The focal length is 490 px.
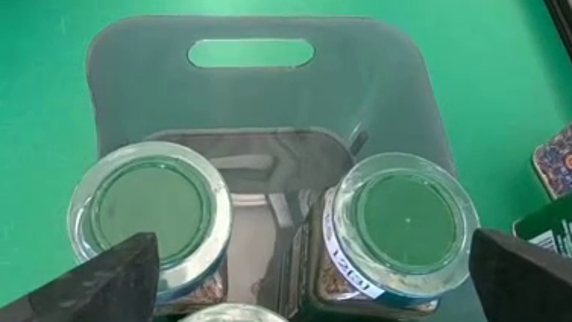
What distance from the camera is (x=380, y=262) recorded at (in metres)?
0.14

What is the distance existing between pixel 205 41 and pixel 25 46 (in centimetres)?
13.1

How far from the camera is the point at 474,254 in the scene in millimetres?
100

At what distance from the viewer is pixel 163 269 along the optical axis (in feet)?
0.41

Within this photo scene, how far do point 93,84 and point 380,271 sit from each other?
12.9 cm

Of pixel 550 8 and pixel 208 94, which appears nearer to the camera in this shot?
pixel 208 94

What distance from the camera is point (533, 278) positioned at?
0.08 meters

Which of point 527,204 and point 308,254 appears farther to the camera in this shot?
point 527,204

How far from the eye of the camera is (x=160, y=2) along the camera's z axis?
31.2 cm

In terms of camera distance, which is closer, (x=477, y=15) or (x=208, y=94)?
(x=208, y=94)

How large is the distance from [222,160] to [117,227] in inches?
5.45

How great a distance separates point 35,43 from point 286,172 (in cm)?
16.6

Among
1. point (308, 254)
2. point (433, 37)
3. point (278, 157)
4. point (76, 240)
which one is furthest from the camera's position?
point (433, 37)

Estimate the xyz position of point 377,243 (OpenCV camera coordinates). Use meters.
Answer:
(0.026, 0.024, 0.141)

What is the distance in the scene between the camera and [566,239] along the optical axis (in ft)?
0.79

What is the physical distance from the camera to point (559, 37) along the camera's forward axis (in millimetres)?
358

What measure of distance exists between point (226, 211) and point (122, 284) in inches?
2.23

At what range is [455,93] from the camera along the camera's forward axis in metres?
0.32

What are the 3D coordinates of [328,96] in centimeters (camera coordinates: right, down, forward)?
(2.1, -3.3, 25.4)

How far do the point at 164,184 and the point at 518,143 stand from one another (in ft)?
0.81

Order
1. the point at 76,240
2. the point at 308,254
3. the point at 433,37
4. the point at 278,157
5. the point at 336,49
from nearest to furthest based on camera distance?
the point at 76,240
the point at 308,254
the point at 336,49
the point at 278,157
the point at 433,37

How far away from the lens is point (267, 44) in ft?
0.76

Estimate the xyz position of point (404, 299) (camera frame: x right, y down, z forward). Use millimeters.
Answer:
(33, 40, 140)
